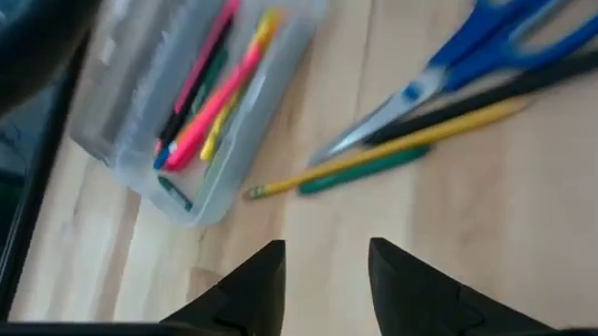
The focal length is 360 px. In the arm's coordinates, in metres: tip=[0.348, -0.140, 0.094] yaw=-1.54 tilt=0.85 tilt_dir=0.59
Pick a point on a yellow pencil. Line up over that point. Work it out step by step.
Yellow pencil: pixel (405, 146)
Where the gripper would land: (417, 286)
Gap right in the image ≈ 0.004 m
Gap up in the image ≈ 0.078 m
Image right, in the arm's axes = (cos(yaw), sin(yaw)) = (cos(-1.54), sin(-1.54)) = (0.031, -1.000)
Image up, in the arm's axes = (-sin(yaw), cos(yaw)) = (1.000, 0.031)
Move = gap right × image right + gap up × image up = 0.004 × (0.031, -1.000) + 0.078 × (1.000, 0.031) = (0.078, -0.002) m
Target = tip + move = (0.348, -0.140) + (0.078, -0.002) = (0.426, -0.142) m
Length of the move = √(0.078² + (-0.002)²) = 0.078 m
Lined up already (within 0.02 m)? 0.078 ≥ 0.02, so no
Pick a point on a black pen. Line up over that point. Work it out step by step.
Black pen: pixel (495, 95)
Where the gripper would land: (417, 286)
Gap right in the image ≈ 0.054 m
Gap up in the image ≈ 0.092 m
Image right, in the arm's axes = (cos(yaw), sin(yaw)) = (cos(-1.54), sin(-1.54)) = (0.031, -1.000)
Image up, in the arm's axes = (-sin(yaw), cos(yaw)) = (1.000, 0.031)
Move = gap right × image right + gap up × image up = 0.054 × (0.031, -1.000) + 0.092 × (1.000, 0.031) = (0.094, -0.051) m
Target = tip + move = (0.348, -0.140) + (0.094, -0.051) = (0.442, -0.191) m
Length of the move = √(0.094² + (-0.051)²) = 0.107 m
Lined up already (within 0.02 m)? 0.107 ≥ 0.02, so no
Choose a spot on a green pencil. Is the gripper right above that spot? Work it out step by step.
Green pencil: pixel (360, 171)
Where the gripper would land: (417, 286)
Gap right in the image ≈ -0.025 m
Gap up in the image ≈ 0.070 m
Image right, in the arm's axes = (cos(yaw), sin(yaw)) = (cos(-1.54), sin(-1.54)) = (0.031, -1.000)
Image up, in the arm's axes = (-sin(yaw), cos(yaw)) = (1.000, 0.031)
Move = gap right × image right + gap up × image up = -0.025 × (0.031, -1.000) + 0.070 × (1.000, 0.031) = (0.069, 0.027) m
Target = tip + move = (0.348, -0.140) + (0.069, 0.027) = (0.417, -0.113) m
Length of the move = √(0.069² + 0.027²) = 0.074 m
Lined up (within 0.02 m)? 0.074 ≥ 0.02, so no
